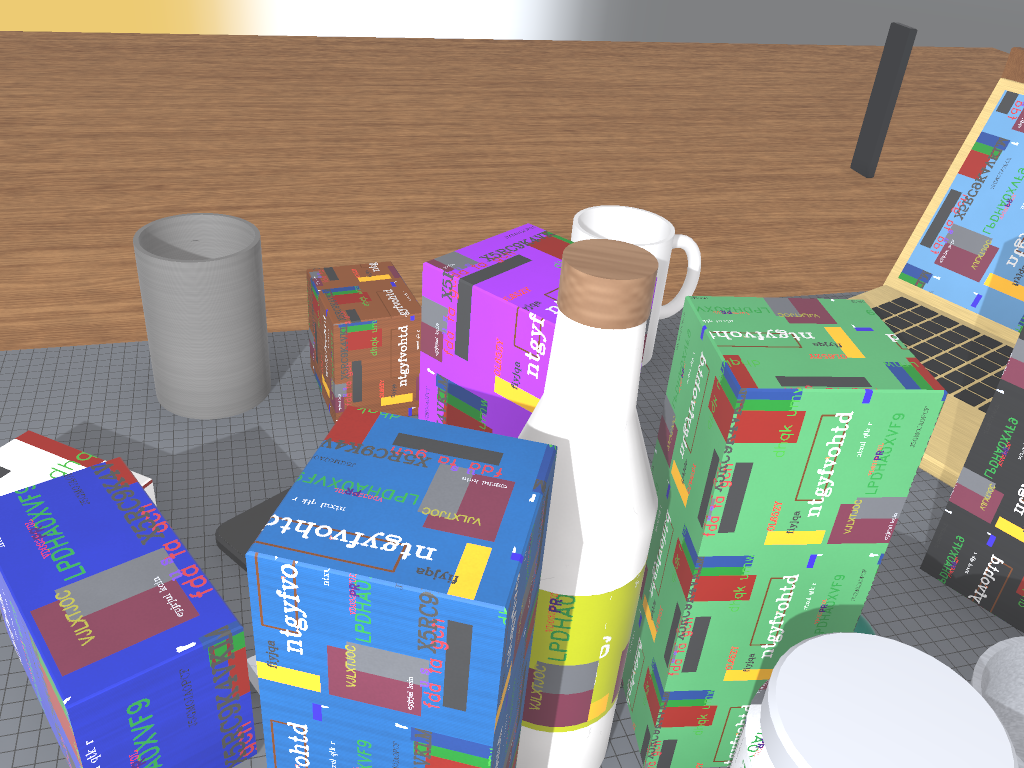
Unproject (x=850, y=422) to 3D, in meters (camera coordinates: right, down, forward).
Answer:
(0.112, 0.013, 0.306)

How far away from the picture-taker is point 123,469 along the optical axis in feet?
1.38

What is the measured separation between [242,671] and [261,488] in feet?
0.62

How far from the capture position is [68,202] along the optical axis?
270.2 cm

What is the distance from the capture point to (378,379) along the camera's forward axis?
1.920 feet

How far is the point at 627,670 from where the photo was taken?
429 mm

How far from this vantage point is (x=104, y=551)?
1.237 feet

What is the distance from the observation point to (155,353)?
0.58 m

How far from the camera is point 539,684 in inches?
13.85

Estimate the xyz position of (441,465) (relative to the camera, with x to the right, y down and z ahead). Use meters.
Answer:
(-0.021, 0.024, 0.276)

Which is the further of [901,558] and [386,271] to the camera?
[386,271]

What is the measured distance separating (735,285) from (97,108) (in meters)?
2.45

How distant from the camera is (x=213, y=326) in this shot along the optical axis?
0.56 meters

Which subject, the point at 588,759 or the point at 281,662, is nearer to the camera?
the point at 281,662

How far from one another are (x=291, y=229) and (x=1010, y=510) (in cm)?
242.1

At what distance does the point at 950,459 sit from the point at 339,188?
2.60m

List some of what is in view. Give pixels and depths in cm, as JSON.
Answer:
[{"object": "mug", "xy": [204, 313], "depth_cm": 55.1}, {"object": "box", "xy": [121, 627], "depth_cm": 34.5}]
